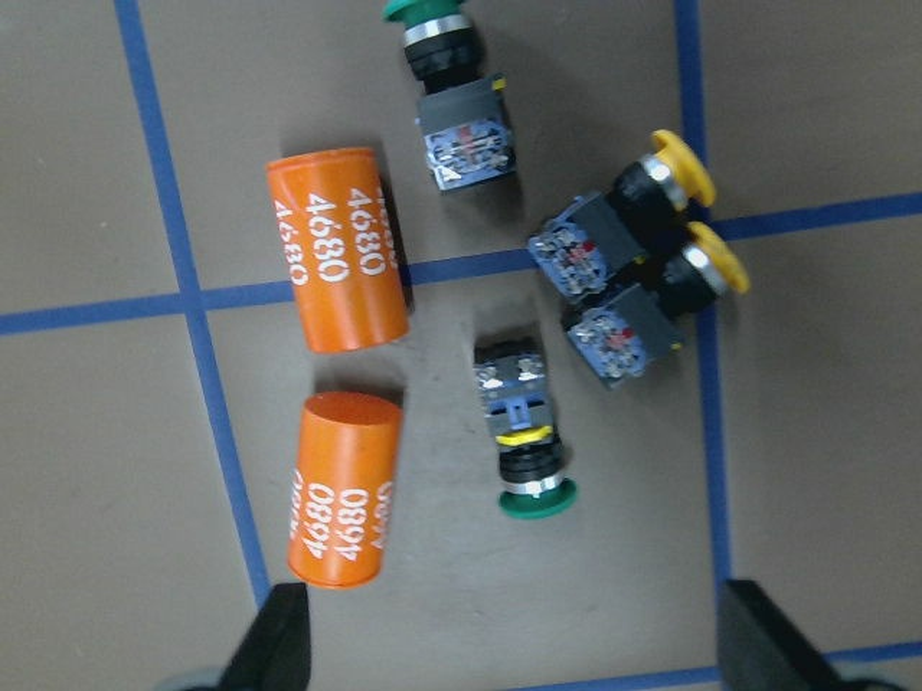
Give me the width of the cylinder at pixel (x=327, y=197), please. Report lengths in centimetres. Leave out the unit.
4.4

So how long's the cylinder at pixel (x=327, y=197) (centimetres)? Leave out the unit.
7.9

